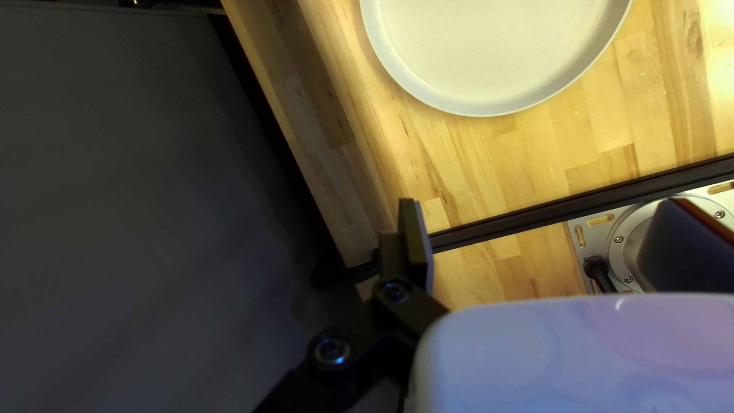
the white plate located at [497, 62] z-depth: 0.421 meters.
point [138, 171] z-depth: 0.412 meters.
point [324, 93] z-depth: 0.473 meters.
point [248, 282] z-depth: 0.492 meters.
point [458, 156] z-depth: 0.471 meters.
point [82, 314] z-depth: 0.317 meters.
